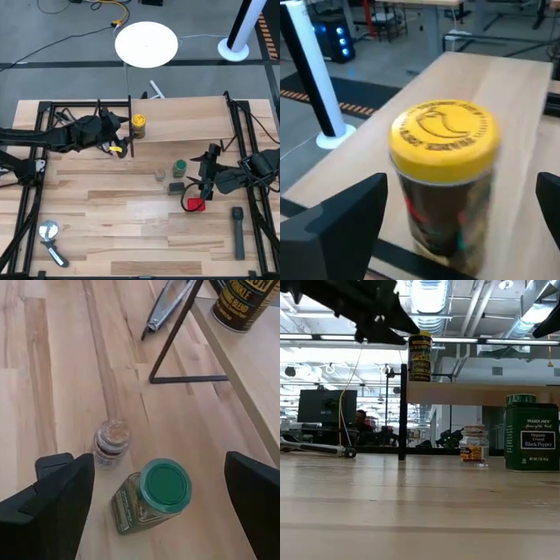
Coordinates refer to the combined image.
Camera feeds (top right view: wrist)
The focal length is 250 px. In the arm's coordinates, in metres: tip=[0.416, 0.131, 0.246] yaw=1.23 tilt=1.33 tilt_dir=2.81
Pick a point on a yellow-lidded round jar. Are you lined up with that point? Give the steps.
Yellow-lidded round jar: pixel (445, 183)
Where the gripper would land if lowered vertically: (466, 186)
Offset right in the picture: about -0.009 m
Offset up in the picture: about -0.005 m
Picture right, in the arm's axes = (cos(yaw), sin(yaw)) = (cos(1.23), sin(1.23)) = (0.334, 0.942)
Picture up, in the arm's axes = (-sin(yaw), cos(yaw)) = (-0.942, 0.334)
Move = offset right * picture right + offset up * picture up = -0.009 * (0.334, 0.942) + (-0.005) * (-0.942, 0.334) = (0.002, -0.010) m
Target = tip + move = (0.416, 0.131) + (0.002, -0.010) = (0.418, 0.121) m
Length of the move = sqrt(0.002^2 + (-0.010)^2) = 0.010 m
Lined up (within 0.02 m)? 0.010 < 0.02, so yes
